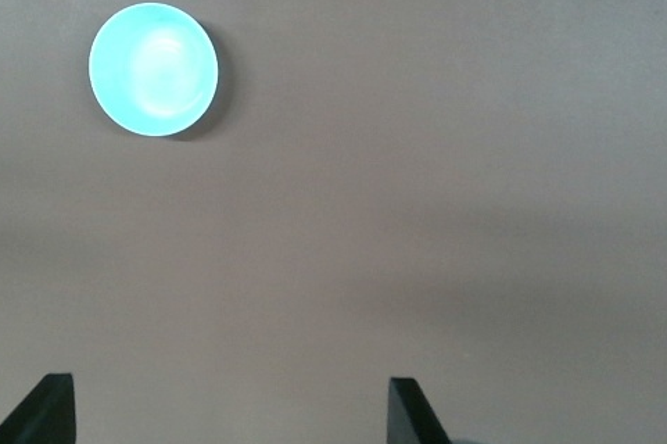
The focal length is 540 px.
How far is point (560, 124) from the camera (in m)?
0.521
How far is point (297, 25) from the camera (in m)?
0.517
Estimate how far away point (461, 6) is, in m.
0.504
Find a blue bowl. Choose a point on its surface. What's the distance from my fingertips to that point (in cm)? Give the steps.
Where the fingertips would meet: pixel (237, 389), depth ~ 16.4 cm
Blue bowl: pixel (154, 71), depth ~ 53.0 cm
Forward = object depth - fingertip depth = 53.0 - 16.4 = 36.6 cm
Right of the fingertips ~ -10.6 cm
Down from the fingertips ~ -18.0 cm
Distance = sqrt(forward**2 + right**2 + down**2) = sqrt(36.6**2 + (-10.6)**2 + (-18.0)**2) = 42.1 cm
